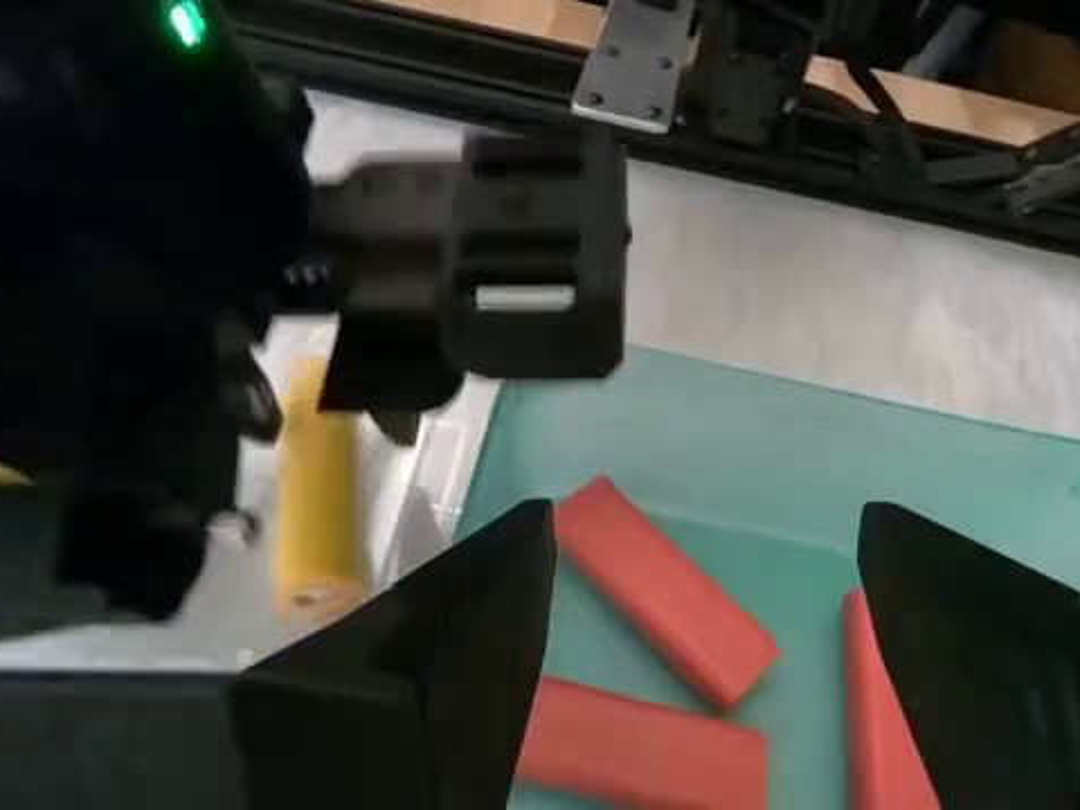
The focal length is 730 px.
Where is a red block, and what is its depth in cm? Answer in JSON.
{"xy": [700, 631], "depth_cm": 20.1}
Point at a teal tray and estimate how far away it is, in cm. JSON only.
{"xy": [752, 457], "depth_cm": 21.9}
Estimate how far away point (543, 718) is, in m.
0.180
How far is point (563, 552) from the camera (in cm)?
21.7
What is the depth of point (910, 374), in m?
0.304
